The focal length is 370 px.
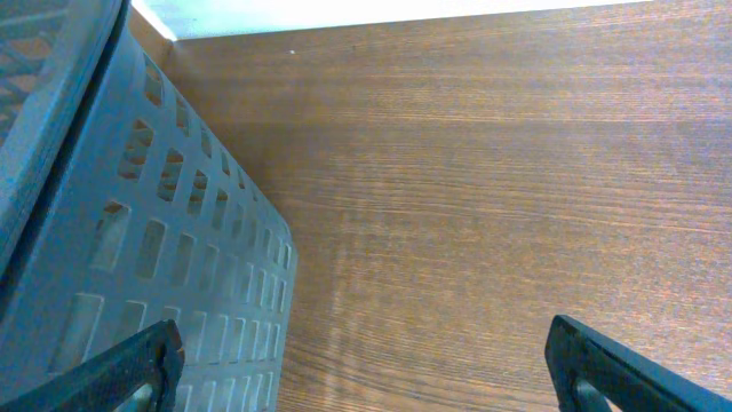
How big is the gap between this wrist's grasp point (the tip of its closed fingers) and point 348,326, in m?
0.261

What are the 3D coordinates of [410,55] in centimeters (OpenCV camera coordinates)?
(5.0, -18.1, 44.2)

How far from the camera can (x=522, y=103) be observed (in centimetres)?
38.3

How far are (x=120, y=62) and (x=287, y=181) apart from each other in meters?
0.289

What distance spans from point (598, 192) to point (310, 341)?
0.974 feet

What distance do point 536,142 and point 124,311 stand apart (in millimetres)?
357

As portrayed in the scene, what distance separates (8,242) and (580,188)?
377 mm

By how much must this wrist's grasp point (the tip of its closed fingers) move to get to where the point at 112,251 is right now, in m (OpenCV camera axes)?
(-0.095, -0.017, 0.043)

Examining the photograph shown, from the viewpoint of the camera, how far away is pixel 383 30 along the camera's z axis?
1.533ft

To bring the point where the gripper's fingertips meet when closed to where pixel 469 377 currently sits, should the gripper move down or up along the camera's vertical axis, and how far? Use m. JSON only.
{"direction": "down", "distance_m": 0.107}

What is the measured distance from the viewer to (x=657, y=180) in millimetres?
324

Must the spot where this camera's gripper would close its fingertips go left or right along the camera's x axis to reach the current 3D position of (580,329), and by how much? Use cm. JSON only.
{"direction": "right", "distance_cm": 5.0}

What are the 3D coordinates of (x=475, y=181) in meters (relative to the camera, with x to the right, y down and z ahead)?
(0.105, -0.025, 0.365)

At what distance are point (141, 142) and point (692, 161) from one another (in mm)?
415

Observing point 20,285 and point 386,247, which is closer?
point 20,285

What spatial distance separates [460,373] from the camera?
308 millimetres

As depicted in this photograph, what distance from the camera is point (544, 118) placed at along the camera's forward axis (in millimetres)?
371

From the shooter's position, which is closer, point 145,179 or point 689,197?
point 145,179

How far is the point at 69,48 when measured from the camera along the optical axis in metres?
0.112

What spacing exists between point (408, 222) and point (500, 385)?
0.160 meters

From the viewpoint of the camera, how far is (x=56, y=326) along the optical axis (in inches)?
4.56

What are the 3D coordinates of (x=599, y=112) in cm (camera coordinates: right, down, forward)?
(22.6, -9.2, 35.9)

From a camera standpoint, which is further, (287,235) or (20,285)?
(287,235)

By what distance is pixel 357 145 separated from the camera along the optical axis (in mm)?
414

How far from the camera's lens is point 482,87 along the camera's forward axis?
402 millimetres

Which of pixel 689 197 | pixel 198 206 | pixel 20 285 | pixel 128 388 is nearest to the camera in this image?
pixel 128 388

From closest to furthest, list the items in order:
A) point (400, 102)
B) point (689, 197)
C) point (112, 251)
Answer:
point (112, 251)
point (689, 197)
point (400, 102)
